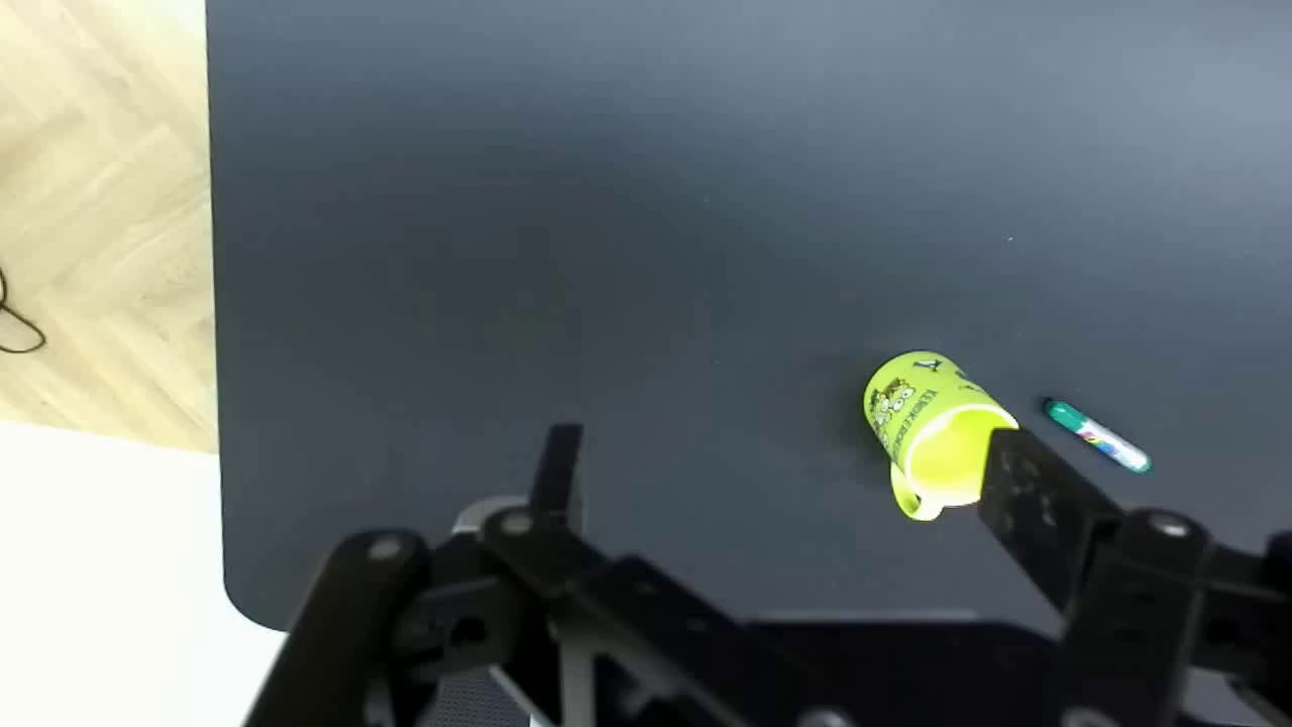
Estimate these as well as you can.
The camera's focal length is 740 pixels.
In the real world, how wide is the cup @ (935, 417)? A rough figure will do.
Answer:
Probably around 9 centimetres.
